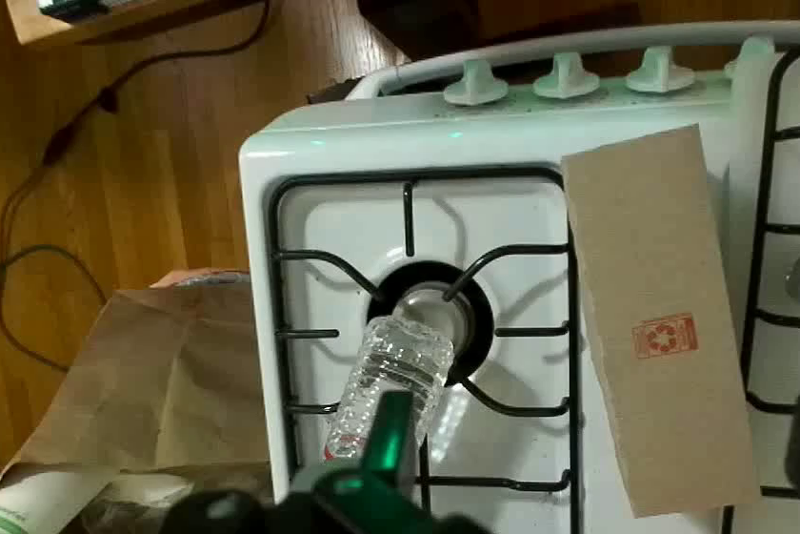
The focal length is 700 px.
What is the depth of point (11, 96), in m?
1.59
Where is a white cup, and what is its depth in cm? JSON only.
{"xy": [25, 513], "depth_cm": 88.0}
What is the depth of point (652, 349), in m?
0.39
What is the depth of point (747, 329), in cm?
46.9
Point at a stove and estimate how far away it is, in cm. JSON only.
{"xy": [406, 196], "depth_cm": 50.5}
